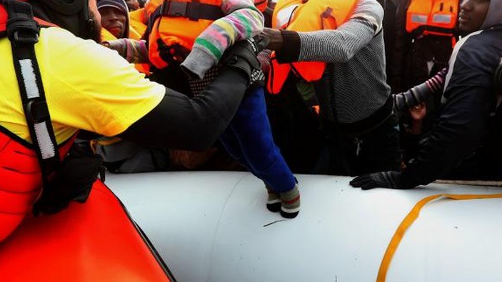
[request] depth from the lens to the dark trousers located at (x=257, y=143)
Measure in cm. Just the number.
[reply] 161.2
